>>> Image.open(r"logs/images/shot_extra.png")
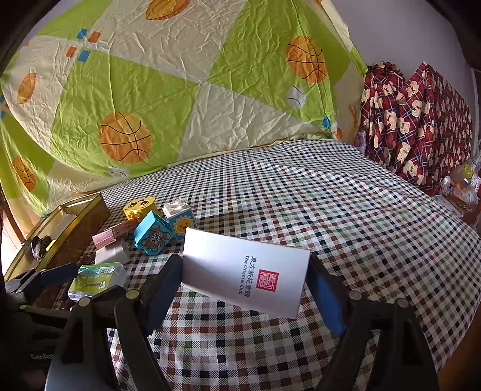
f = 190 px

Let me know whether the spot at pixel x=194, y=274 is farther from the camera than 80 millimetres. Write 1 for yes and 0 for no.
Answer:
1
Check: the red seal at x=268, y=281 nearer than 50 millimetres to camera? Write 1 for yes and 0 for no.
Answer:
0
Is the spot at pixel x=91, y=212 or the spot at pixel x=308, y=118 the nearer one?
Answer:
the spot at pixel x=91, y=212
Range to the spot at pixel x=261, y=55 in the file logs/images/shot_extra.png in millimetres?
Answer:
367 millimetres
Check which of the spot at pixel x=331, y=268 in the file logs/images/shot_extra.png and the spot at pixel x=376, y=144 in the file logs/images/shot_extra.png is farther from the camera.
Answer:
the spot at pixel x=376, y=144 in the file logs/images/shot_extra.png
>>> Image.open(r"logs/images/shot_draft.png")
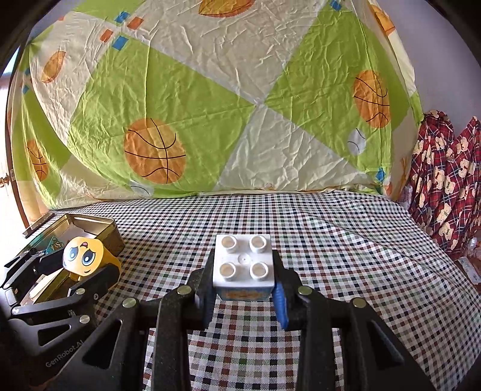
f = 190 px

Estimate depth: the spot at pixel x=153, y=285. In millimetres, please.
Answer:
203 millimetres
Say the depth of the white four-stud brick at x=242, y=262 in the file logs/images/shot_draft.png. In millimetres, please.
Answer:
94 millimetres
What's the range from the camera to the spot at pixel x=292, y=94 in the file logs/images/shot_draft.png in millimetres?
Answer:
333 millimetres
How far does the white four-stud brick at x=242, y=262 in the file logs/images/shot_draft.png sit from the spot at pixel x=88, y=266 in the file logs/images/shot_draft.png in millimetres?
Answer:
129 millimetres
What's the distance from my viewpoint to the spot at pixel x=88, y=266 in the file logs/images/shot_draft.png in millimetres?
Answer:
107 millimetres
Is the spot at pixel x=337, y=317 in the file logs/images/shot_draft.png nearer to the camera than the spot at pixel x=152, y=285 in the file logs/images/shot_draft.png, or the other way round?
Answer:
the spot at pixel x=337, y=317 in the file logs/images/shot_draft.png
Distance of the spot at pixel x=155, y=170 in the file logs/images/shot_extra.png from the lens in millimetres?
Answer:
483 millimetres
